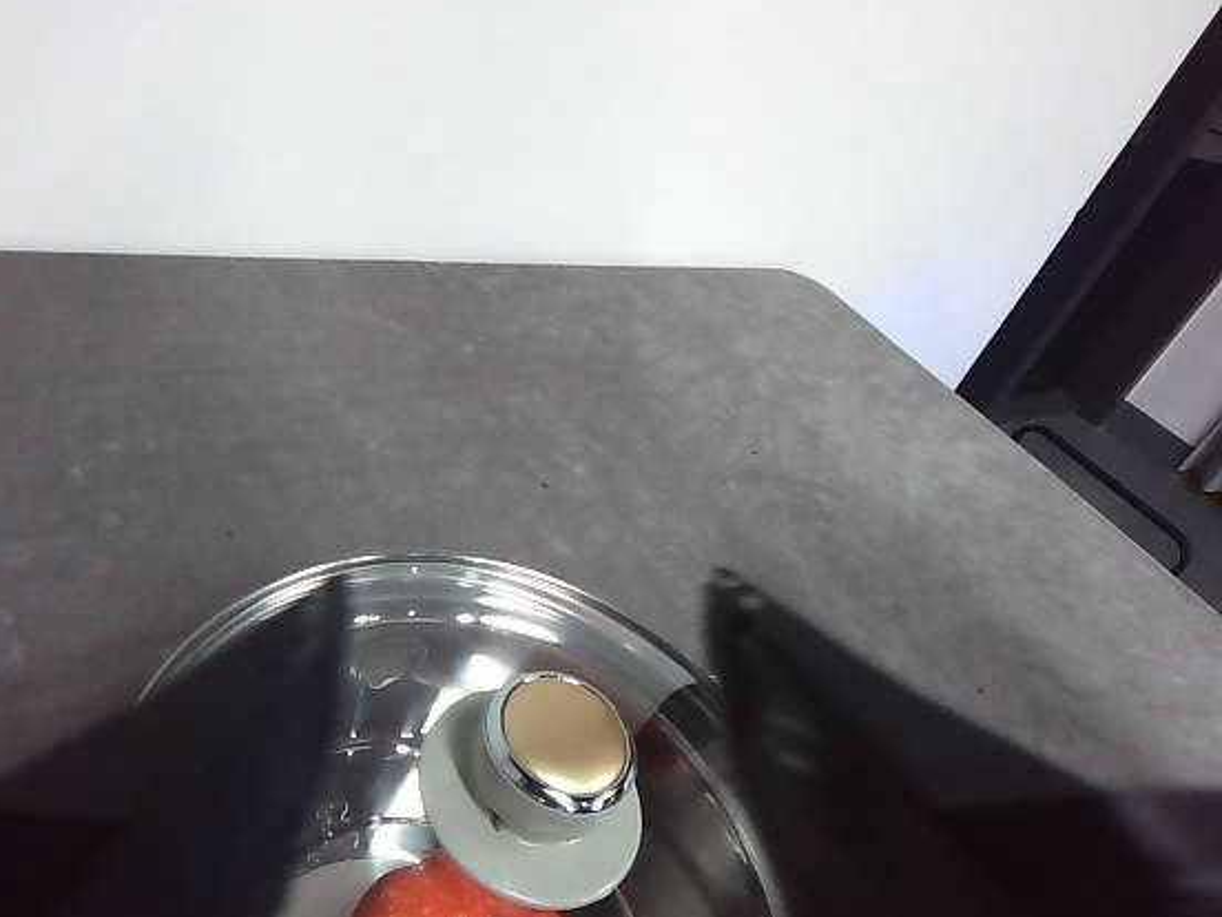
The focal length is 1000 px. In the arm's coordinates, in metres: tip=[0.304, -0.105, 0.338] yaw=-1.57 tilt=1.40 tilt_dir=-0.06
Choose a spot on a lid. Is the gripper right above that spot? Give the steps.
Lid: at (472, 734)
Going straight down, the gripper lands: below the picture
Error right in the picture ≈ 0.029 m
Error up in the picture ≈ 0.100 m
Picture right, in the arm's axes = (cos(yaw), sin(yaw)) = (cos(-1.57), sin(-1.57)) = (0.001, -1.000)
Picture up, in the arm's axes = (-sin(yaw), cos(yaw)) = (1.000, 0.001)
Move = error right × picture right + error up × picture up = 0.029 × (0.001, -1.000) + 0.100 × (1.000, 0.001) = (0.100, -0.029) m
New position = tip + move = (0.304, -0.105) + (0.100, -0.029) = (0.404, -0.134) m
Length of the move = √(0.100² + (-0.029)²) = 0.104 m
Lined up (within 0.02 m)? 0.104 ≥ 0.02, so no
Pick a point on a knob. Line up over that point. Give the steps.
Knob: at (558, 747)
Going straight down, the gripper lands: below the picture
Error right in the picture ≈ 0.050 m
Error up in the picture ≈ 0.089 m
Picture right, in the arm's axes = (cos(yaw), sin(yaw)) = (cos(-1.57), sin(-1.57)) = (0.001, -1.000)
Picture up, in the arm's axes = (-sin(yaw), cos(yaw)) = (1.000, 0.001)
Move = error right × picture right + error up × picture up = 0.050 × (0.001, -1.000) + 0.089 × (1.000, 0.001) = (0.089, -0.050) m
New position = tip + move = (0.304, -0.105) + (0.089, -0.050) = (0.393, -0.155) m
Length of the move = √(0.089² + (-0.050)²) = 0.102 m
Lined up before the move (within 0.02 m)? 0.102 ≥ 0.02, so no
